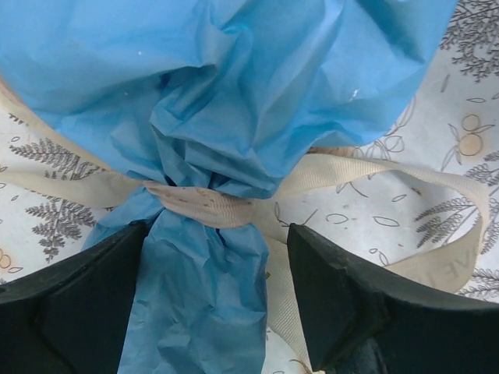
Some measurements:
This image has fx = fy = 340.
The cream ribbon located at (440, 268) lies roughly 5in from the fingertips.
